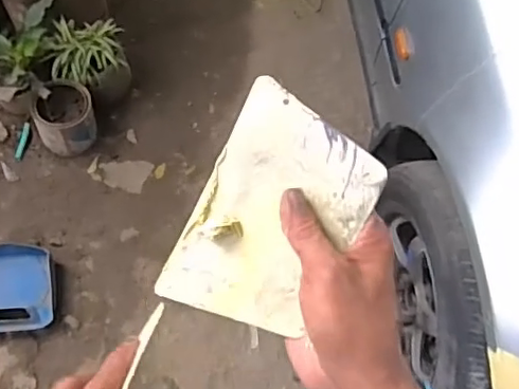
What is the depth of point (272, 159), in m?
0.376
